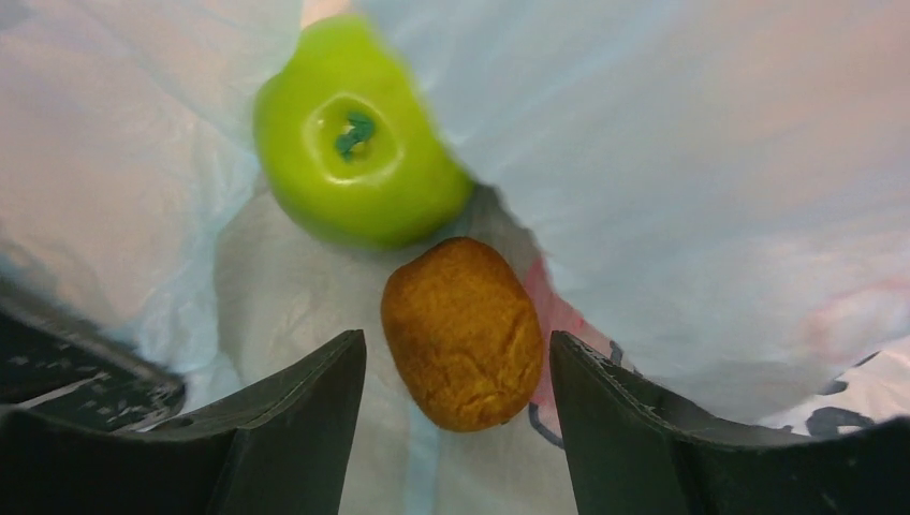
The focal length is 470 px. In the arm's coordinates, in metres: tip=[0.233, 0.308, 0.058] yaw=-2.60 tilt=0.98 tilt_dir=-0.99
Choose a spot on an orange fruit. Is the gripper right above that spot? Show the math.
Orange fruit: pixel (464, 334)
Going straight down, the gripper lands at: (458, 346)
Gap right in the image ≈ 0.002 m
Gap up in the image ≈ 0.005 m
Image right, in the arm's axes = (cos(yaw), sin(yaw)) = (cos(-2.60), sin(-2.60)) = (-0.857, -0.516)
Image up, in the arm's axes = (-sin(yaw), cos(yaw)) = (0.516, -0.857)
Move = gap right × image right + gap up × image up = 0.002 × (-0.857, -0.516) + 0.005 × (0.516, -0.857) = (0.001, -0.005) m
Goal = tip + move = (0.233, 0.308) + (0.001, -0.005) = (0.234, 0.303) m
Length of the move = √(0.001² + (-0.005)²) = 0.005 m
Lined up (within 0.02 m)? 0.005 < 0.02, so yes
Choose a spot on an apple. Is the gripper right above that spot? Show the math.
Apple: pixel (358, 133)
Going straight down, the gripper lands at: (458, 346)
Gap right in the image ≈ -0.031 m
Gap up in the image ≈ 0.067 m
Image right, in the arm's axes = (cos(yaw), sin(yaw)) = (cos(-2.60), sin(-2.60)) = (-0.857, -0.516)
Image up, in the arm's axes = (-sin(yaw), cos(yaw)) = (0.516, -0.857)
Move = gap right × image right + gap up × image up = -0.031 × (-0.857, -0.516) + 0.067 × (0.516, -0.857) = (0.061, -0.041) m
Goal = tip + move = (0.233, 0.308) + (0.061, -0.041) = (0.294, 0.267) m
Length of the move = √(0.061² + (-0.041)²) = 0.073 m
Lined up (within 0.02 m)? 0.073 ≥ 0.02, so no
